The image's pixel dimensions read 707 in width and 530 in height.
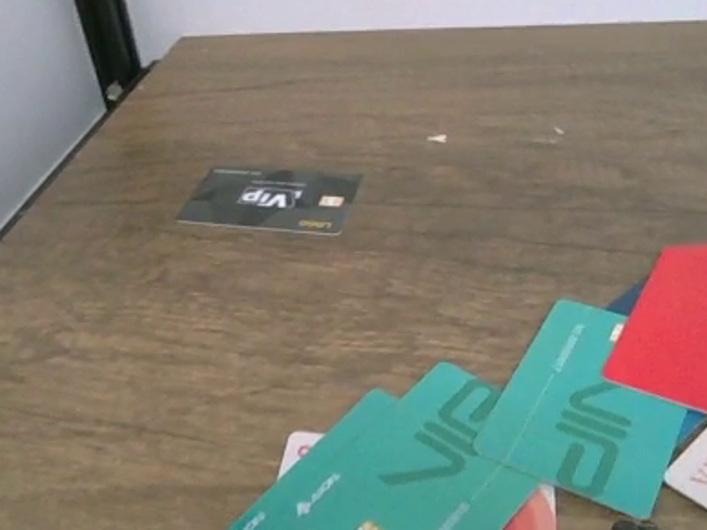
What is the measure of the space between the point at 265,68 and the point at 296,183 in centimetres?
16.1

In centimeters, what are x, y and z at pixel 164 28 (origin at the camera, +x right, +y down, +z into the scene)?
(-15.2, -19.0, 57.2)

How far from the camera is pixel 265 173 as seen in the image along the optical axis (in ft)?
1.273

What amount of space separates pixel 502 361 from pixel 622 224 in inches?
4.10

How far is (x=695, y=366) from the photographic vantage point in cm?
25.7

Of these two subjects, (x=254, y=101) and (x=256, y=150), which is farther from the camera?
(x=254, y=101)

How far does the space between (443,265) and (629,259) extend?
0.075 m

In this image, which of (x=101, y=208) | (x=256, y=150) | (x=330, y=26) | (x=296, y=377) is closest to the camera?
(x=296, y=377)

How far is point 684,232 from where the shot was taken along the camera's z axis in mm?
322

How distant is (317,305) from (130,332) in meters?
0.080

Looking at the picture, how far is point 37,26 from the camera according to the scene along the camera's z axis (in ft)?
1.595

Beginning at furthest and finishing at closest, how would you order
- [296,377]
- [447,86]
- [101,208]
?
[447,86] → [101,208] → [296,377]

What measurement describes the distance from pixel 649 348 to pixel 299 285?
5.41 inches

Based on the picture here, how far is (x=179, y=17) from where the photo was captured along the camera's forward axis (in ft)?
1.852

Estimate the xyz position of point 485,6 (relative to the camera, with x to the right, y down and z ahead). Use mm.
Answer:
(90, -180, 524)

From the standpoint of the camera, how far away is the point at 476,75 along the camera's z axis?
1.531 feet

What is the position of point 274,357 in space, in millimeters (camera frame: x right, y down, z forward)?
(-31, 36, 274)

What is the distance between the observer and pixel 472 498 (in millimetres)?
218

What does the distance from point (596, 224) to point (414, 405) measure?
13.6 cm

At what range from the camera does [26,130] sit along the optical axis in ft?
1.559

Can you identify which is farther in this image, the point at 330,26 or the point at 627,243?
the point at 330,26

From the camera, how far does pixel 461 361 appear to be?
0.267 meters

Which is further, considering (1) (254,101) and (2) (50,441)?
(1) (254,101)
